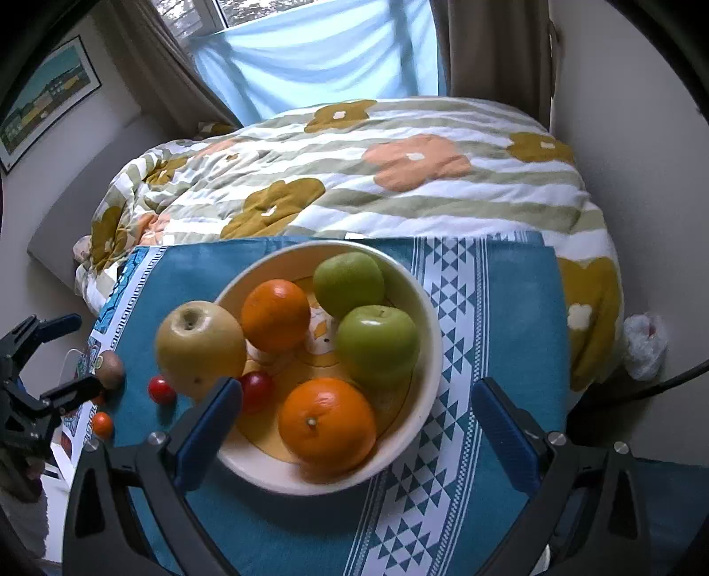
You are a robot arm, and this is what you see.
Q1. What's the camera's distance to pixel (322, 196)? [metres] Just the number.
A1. 0.624

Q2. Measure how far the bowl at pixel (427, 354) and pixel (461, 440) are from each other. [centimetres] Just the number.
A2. 6.7

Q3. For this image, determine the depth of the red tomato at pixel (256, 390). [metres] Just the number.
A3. 0.184

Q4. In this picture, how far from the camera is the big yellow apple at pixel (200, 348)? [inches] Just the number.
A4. 6.0

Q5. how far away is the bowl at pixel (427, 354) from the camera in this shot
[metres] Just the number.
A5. 0.171

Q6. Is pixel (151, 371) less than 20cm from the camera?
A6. no

